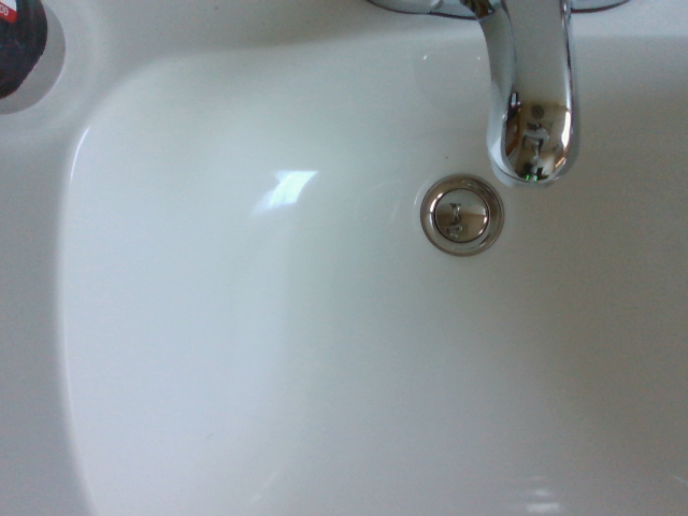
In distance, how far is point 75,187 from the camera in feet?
1.026

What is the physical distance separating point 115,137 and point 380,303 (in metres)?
0.184

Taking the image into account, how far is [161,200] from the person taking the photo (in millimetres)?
331

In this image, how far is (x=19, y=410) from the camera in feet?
1.028

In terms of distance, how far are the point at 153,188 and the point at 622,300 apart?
0.935ft

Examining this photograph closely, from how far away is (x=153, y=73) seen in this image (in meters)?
0.315

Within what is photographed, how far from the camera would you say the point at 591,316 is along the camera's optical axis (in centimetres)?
40.6

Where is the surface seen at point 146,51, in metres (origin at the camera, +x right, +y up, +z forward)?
(-0.095, 0.096, 0.314)

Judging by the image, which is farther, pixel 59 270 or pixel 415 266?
pixel 415 266

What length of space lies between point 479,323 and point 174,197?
0.201m

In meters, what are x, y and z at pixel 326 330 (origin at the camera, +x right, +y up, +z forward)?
(-0.012, -0.048, 0.399)

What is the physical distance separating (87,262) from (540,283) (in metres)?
0.263

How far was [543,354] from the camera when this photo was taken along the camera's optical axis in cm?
40.6

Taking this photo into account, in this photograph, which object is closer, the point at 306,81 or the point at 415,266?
the point at 306,81

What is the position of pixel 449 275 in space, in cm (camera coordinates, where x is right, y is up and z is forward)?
(6.6, -1.5, 41.1)

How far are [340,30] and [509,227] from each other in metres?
0.173

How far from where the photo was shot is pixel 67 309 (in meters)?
0.320

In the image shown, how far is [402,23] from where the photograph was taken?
30.9 cm

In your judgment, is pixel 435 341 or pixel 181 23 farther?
pixel 435 341

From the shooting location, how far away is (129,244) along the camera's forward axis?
328mm

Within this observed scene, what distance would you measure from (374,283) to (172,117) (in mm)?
158
